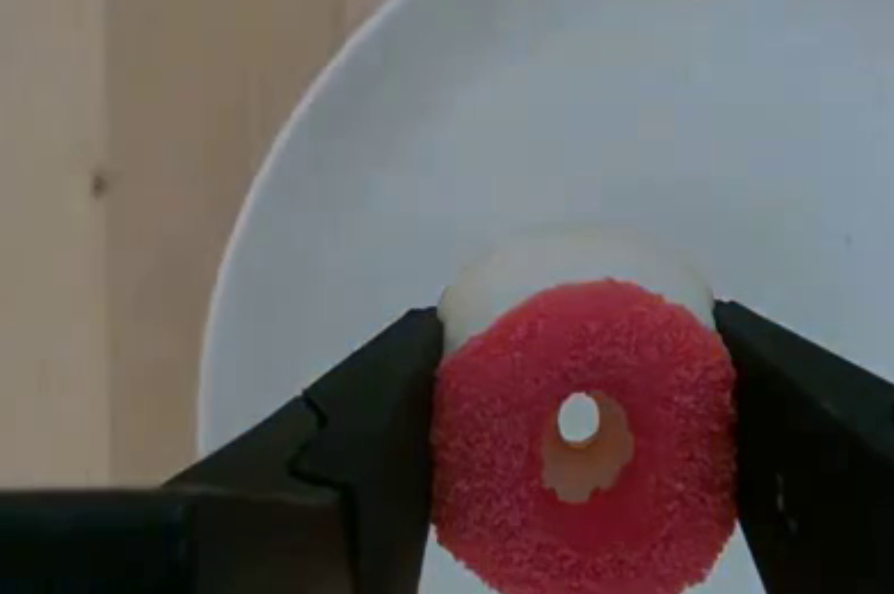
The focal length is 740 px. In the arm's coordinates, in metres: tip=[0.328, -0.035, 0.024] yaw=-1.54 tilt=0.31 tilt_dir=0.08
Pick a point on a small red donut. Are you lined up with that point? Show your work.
Small red donut: pixel (581, 439)
Going straight down, the gripper lands at: (565, 321)
Error right in the picture ≈ 0.000 m
Error up in the picture ≈ -0.010 m
Picture right, in the arm's axes = (cos(yaw), sin(yaw)) = (cos(-1.54), sin(-1.54)) = (0.031, -1.000)
Picture up, in the arm's axes = (-sin(yaw), cos(yaw)) = (1.000, 0.031)
Move = error right × picture right + error up × picture up = 0.000 × (0.031, -1.000) + (-0.010) × (1.000, 0.031) = (-0.010, 0.000) m
New position = tip + move = (0.328, -0.035) + (-0.010, 0.000) = (0.318, -0.035) m
Distance to move = √((-0.010)² + 0.000²) = 0.010 m
Lined up (within 0.02 m)? 0.010 < 0.02, so yes
